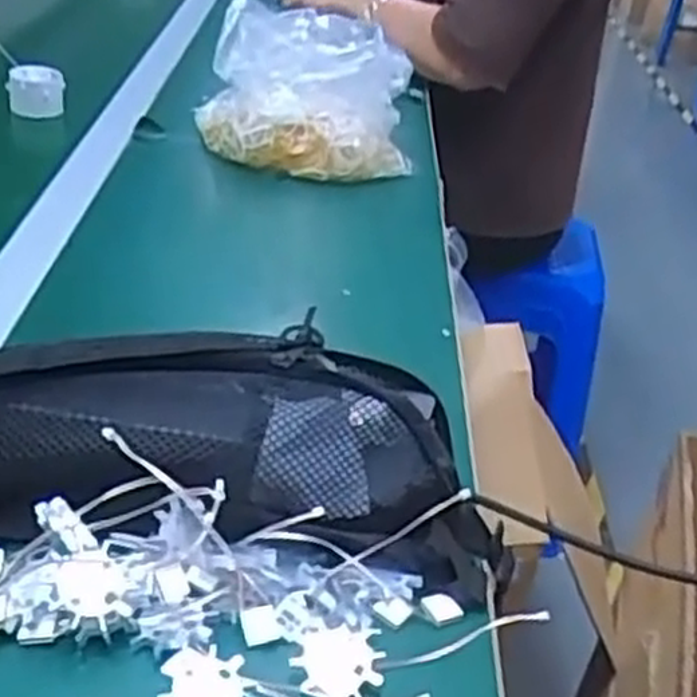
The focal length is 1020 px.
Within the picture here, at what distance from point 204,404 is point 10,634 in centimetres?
14.3

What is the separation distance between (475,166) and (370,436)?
2.487ft

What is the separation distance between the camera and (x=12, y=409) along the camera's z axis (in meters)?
0.484

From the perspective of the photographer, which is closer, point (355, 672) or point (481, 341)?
point (355, 672)

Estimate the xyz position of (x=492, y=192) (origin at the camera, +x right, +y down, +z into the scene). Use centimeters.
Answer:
(17.7, -19.2, 127.2)

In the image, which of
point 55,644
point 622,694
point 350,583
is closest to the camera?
point 55,644

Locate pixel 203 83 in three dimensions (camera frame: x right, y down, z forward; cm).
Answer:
(-14.7, -26.6, 103.2)

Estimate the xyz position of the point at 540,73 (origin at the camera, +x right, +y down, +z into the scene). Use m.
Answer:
(0.225, -0.322, 1.218)

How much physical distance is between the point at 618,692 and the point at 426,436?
48.2 centimetres

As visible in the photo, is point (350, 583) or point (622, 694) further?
point (622, 694)

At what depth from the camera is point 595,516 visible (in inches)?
66.84

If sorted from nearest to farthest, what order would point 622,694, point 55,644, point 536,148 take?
point 55,644 → point 622,694 → point 536,148

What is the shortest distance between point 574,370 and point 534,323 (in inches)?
4.36

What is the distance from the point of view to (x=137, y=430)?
1.594 ft

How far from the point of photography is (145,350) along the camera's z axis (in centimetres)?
51.1

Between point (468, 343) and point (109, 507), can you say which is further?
point (468, 343)

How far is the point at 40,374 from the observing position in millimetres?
491

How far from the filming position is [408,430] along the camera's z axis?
1.724 ft

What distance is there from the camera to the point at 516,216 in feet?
4.312

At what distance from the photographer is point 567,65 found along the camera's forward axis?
1.250 meters

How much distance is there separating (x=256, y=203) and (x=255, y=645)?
0.518 meters

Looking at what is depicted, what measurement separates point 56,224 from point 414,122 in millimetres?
469

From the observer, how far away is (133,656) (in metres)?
0.439
